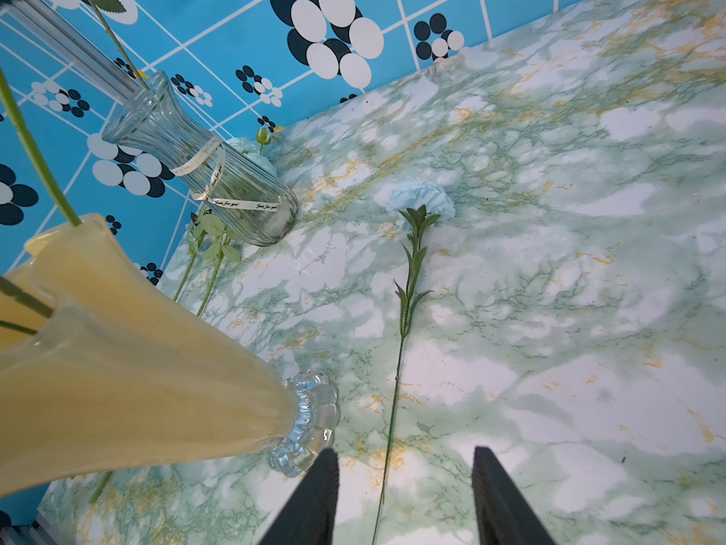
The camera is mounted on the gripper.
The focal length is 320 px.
### So is the yellow vase left of the fingers, or right of them?
Left

### Along the line the hand is pointing, how far ahead of the fingertips does the yellow vase lie? [cm]
Roughly 5.8 cm

